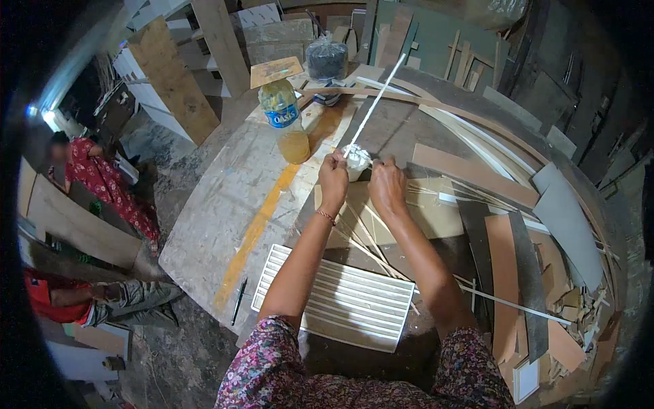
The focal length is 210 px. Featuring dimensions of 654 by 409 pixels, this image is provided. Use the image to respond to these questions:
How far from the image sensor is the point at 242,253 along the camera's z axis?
1.781 ft

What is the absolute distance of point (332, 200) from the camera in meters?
0.36

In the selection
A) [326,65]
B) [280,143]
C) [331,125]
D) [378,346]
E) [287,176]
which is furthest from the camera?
[326,65]

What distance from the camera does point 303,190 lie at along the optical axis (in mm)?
604

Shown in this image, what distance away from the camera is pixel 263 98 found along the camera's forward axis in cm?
40.8

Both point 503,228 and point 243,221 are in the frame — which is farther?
point 243,221

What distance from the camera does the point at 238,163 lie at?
2.216 ft

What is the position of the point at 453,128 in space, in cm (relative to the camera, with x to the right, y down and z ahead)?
(42.8, -26.6, 58.6)

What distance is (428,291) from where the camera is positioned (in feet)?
0.95

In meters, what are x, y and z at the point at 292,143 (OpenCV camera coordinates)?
(-0.098, -0.170, 0.564)

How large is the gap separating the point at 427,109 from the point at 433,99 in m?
0.08

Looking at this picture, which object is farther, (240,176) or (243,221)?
(240,176)

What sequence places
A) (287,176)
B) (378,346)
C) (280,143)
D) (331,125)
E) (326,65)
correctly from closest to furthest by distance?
(378,346), (280,143), (287,176), (331,125), (326,65)

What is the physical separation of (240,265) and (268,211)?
0.566ft

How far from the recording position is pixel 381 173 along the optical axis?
1.103 ft

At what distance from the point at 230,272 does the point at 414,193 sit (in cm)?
54.0

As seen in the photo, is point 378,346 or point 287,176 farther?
point 287,176

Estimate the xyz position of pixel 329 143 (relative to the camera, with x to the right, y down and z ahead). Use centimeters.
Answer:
(0.8, -19.6, 65.9)

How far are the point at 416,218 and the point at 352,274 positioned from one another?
0.21 m

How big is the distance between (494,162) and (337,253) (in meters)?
0.59

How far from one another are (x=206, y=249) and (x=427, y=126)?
0.81m

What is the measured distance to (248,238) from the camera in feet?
1.83

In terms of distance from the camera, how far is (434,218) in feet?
1.52
